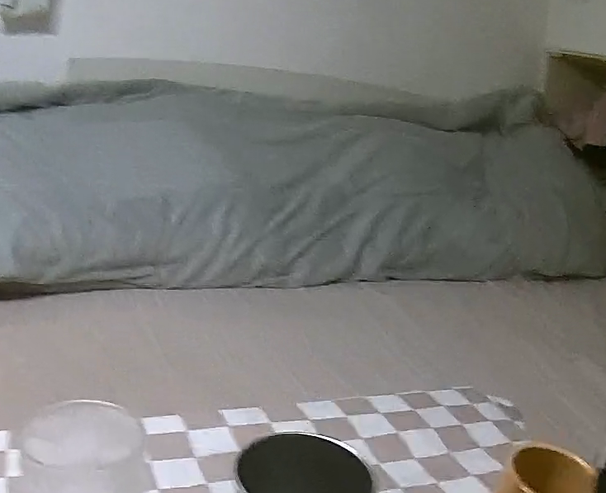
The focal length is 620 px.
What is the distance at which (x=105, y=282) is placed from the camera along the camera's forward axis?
1.03 m

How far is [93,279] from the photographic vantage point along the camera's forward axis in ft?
3.35

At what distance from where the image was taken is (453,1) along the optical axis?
1.65 metres

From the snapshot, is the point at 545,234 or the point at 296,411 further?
the point at 545,234

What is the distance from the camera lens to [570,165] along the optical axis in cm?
162.4

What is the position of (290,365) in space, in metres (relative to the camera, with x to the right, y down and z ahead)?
(-0.018, 0.167, 0.863)

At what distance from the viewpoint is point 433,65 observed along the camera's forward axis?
168.2cm

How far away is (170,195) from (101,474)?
0.86 m

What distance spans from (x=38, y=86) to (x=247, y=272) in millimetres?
613

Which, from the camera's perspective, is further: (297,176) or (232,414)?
(297,176)

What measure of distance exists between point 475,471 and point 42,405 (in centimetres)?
49.2

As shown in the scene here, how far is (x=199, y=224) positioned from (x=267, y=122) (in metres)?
0.38

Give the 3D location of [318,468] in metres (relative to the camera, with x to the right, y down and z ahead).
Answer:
(0.011, 0.133, 0.358)

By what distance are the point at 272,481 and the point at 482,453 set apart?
11.57 inches

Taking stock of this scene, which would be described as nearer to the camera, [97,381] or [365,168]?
[97,381]

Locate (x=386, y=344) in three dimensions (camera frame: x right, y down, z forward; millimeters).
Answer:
(135, 153, 978)

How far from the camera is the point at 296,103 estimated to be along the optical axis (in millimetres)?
1473

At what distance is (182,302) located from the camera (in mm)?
1031

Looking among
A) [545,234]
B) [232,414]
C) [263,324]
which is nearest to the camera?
[232,414]

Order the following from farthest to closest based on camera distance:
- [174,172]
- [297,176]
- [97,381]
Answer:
[297,176] → [174,172] → [97,381]

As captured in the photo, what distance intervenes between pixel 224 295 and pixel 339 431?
564mm

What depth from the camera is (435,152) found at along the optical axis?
1.53 metres

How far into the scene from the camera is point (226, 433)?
532 mm
